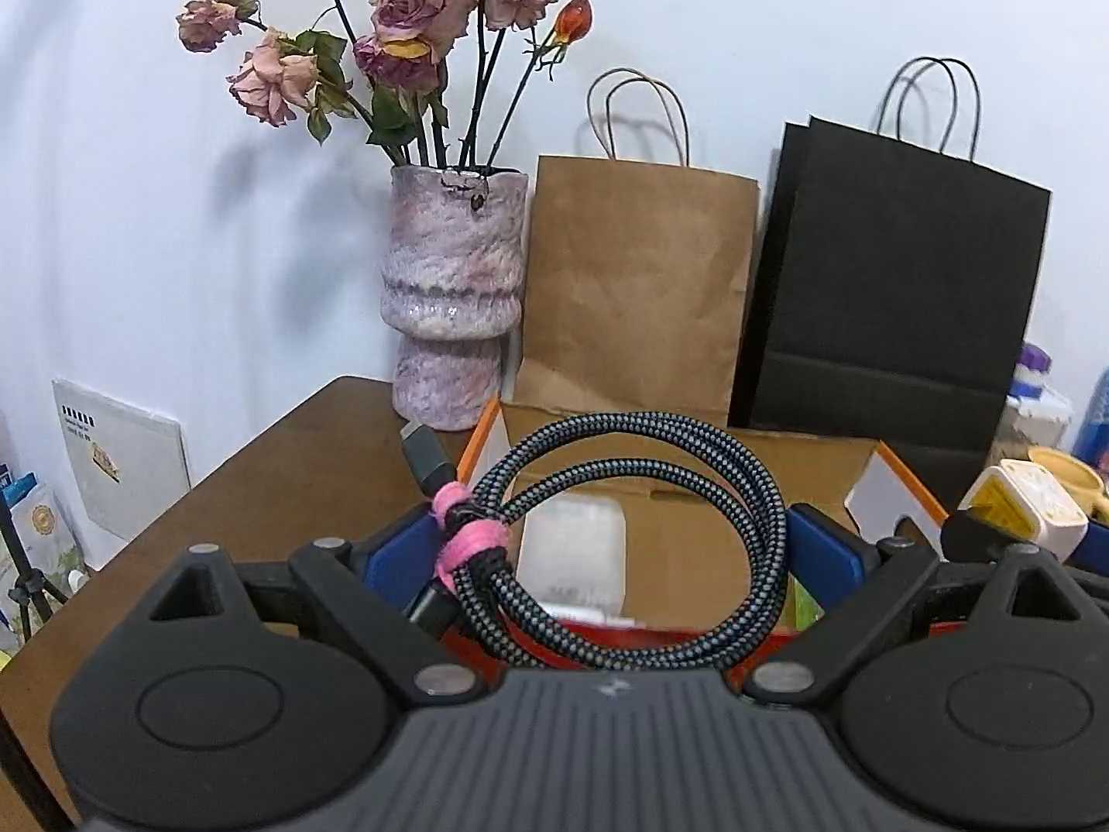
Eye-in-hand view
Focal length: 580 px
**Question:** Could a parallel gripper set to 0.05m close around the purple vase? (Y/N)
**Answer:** N

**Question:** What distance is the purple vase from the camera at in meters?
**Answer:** approximately 0.457m

